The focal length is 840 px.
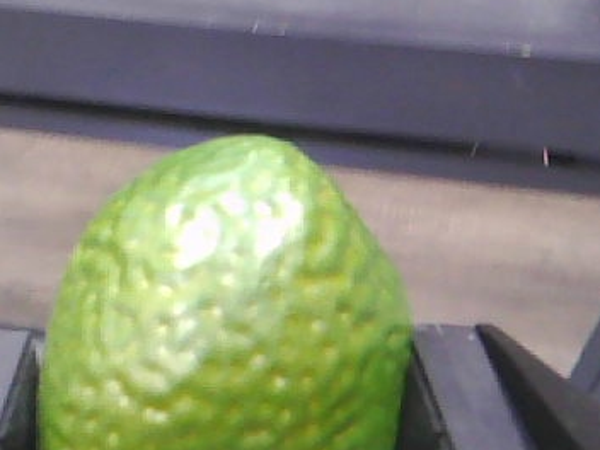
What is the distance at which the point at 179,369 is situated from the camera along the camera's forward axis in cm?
9.9

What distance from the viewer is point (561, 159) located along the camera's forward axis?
813 mm

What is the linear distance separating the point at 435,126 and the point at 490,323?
13.70 inches

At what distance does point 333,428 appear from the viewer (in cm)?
10.9

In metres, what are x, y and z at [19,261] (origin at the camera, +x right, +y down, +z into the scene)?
(-0.357, 0.048, 1.053)

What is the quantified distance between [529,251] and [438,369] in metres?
0.826

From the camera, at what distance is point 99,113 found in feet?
2.731

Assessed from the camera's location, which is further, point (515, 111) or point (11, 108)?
point (11, 108)

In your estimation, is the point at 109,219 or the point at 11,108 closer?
the point at 109,219

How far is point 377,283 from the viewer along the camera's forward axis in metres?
0.115

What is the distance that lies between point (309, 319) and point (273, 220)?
13 millimetres

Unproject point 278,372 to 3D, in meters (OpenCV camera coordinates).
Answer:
(-0.003, 0.017, 0.102)

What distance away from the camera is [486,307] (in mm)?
1000

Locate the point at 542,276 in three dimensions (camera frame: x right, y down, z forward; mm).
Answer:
(259, 54, 945)

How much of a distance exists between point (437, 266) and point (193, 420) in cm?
86.9

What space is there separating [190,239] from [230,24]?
1.817 feet

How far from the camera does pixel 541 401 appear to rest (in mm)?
103

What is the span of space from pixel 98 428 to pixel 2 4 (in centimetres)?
60.9

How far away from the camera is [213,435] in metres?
0.101

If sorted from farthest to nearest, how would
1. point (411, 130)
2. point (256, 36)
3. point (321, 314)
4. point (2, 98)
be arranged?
point (2, 98)
point (411, 130)
point (256, 36)
point (321, 314)

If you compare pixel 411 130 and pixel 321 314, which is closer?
pixel 321 314

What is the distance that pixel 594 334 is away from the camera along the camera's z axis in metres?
1.016

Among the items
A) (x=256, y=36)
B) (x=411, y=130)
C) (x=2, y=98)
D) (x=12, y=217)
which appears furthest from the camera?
(x=12, y=217)
